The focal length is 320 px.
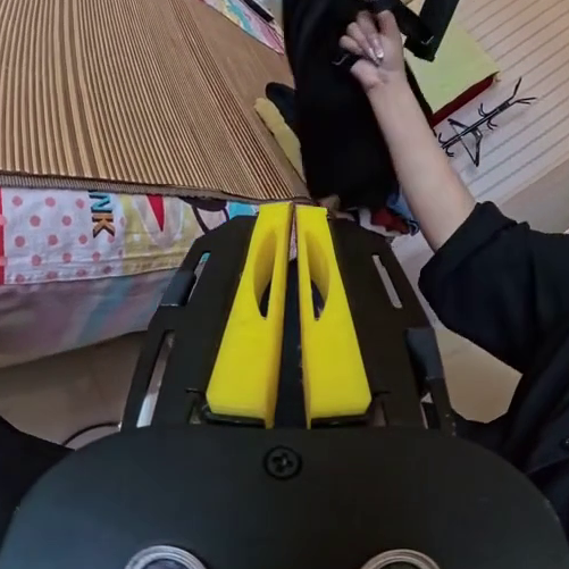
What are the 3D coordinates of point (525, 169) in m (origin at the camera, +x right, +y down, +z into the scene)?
(1.969, -0.833, 2.019)

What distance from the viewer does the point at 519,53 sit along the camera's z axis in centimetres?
176.1

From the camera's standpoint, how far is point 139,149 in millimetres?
368

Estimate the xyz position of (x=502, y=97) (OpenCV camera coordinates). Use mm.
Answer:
(1832, -1459, 1939)

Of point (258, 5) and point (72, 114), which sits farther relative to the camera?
point (258, 5)

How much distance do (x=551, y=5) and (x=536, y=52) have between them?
2.018 feet

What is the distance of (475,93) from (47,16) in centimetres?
282.5

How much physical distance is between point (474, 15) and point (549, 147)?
1382mm

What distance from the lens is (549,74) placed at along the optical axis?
1.70 m

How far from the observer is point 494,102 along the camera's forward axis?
6.499ft

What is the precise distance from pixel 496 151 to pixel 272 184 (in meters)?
2.44

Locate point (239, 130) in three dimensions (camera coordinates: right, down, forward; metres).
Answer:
(-0.101, -0.326, 0.624)

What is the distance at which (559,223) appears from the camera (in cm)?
190.4

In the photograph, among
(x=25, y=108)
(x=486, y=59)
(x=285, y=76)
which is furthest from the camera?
(x=486, y=59)

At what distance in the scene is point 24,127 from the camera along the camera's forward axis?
0.779 ft

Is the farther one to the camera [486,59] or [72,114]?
[486,59]

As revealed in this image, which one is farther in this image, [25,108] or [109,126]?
[109,126]

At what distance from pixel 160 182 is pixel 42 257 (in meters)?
0.18

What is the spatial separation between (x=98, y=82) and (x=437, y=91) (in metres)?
2.55

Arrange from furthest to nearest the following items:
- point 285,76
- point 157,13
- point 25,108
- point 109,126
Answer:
1. point 285,76
2. point 157,13
3. point 109,126
4. point 25,108

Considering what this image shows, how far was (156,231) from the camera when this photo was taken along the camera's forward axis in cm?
36.6

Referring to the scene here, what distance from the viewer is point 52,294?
284 millimetres

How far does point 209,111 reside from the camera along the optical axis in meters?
0.57
